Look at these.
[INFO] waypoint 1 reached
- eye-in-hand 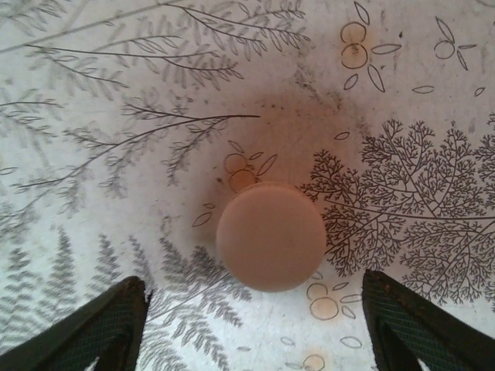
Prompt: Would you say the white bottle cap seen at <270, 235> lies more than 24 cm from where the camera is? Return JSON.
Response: {"answer": false}

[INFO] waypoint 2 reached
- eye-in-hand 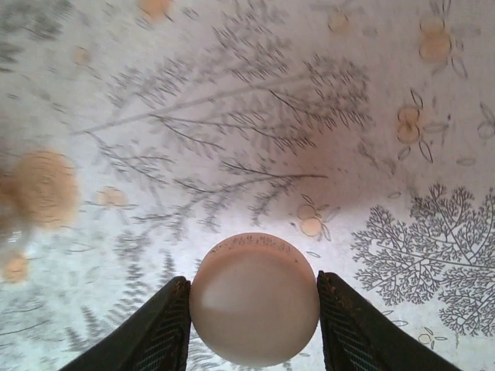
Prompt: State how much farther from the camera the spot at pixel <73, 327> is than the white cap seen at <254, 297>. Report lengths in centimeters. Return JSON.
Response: {"answer_cm": 9.2}

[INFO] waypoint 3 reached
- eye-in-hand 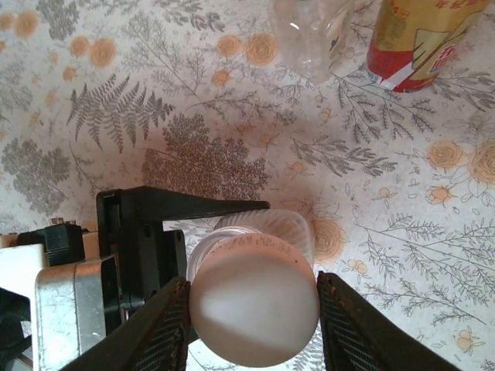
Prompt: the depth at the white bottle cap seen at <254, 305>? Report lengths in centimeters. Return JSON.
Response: {"answer_cm": 8.8}

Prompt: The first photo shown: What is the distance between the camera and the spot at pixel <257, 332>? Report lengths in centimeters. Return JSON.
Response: {"answer_cm": 12.2}

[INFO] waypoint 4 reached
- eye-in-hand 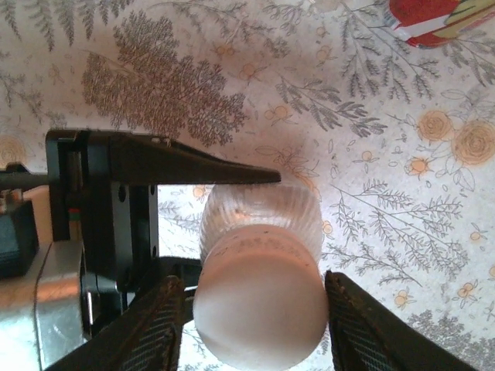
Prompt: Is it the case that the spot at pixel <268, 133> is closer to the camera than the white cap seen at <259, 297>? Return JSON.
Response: {"answer": false}

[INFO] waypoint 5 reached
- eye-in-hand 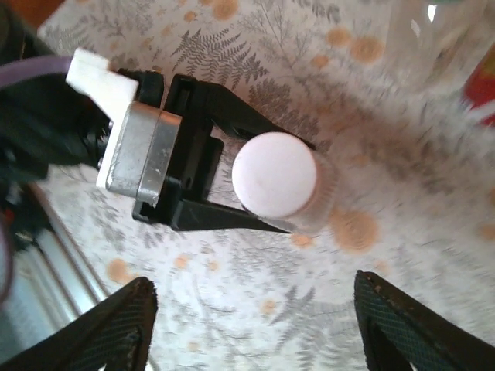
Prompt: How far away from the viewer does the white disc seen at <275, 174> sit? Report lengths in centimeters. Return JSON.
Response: {"answer_cm": 13.3}

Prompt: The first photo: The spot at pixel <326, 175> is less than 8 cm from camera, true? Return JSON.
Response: {"answer": false}

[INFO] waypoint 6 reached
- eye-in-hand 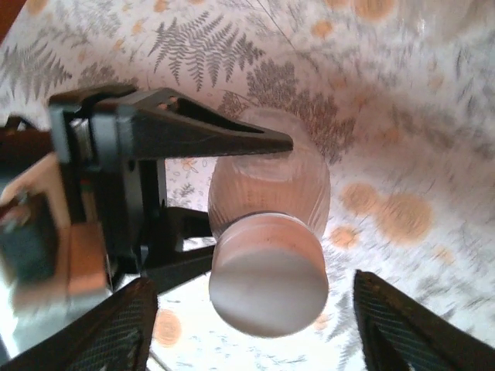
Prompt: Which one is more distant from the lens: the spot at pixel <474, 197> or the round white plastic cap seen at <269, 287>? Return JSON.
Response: {"answer": "spot at pixel <474, 197>"}

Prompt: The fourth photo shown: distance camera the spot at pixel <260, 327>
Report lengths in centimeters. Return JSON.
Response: {"answer_cm": 8.4}

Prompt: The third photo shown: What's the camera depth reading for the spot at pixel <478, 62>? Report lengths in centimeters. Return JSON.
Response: {"answer_cm": 28.4}

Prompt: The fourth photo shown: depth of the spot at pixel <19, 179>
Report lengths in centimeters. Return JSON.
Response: {"answer_cm": 14.4}

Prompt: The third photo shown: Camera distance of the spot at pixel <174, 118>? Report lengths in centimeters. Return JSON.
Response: {"answer_cm": 35.8}

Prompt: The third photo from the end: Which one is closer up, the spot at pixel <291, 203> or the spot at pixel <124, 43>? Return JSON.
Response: {"answer": "spot at pixel <291, 203>"}

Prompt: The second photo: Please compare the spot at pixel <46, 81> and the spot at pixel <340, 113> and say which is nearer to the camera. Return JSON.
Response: {"answer": "spot at pixel <340, 113>"}

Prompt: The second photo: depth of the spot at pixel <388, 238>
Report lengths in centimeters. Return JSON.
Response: {"answer_cm": 14.2}

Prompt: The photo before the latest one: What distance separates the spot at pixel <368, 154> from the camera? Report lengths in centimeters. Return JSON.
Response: {"answer_cm": 33.0}

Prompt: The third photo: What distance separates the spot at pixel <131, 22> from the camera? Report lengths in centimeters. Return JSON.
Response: {"answer_cm": 38.7}

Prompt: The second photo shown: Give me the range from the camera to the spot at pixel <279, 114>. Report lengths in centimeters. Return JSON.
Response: {"answer_cm": 14.3}

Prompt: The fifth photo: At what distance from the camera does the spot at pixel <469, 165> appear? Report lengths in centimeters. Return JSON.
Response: {"answer_cm": 30.0}

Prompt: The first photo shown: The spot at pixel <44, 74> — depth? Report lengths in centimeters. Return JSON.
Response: {"answer_cm": 11.7}

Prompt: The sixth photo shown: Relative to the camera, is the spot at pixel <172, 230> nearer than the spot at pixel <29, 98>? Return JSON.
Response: {"answer": true}

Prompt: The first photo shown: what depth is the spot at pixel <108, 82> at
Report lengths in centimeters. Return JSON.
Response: {"answer_cm": 11.5}

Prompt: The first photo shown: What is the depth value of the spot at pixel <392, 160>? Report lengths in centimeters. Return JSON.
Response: {"answer_cm": 11.1}

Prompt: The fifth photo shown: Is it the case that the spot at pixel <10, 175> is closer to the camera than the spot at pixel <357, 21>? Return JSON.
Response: {"answer": true}

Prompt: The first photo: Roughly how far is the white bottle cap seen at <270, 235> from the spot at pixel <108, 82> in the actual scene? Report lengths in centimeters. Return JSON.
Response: {"answer_cm": 8.5}

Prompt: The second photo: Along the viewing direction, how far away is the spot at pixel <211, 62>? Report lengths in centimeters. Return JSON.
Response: {"answer_cm": 14.6}

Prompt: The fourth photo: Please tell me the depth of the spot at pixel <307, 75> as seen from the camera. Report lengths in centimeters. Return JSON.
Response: {"answer_cm": 26.8}

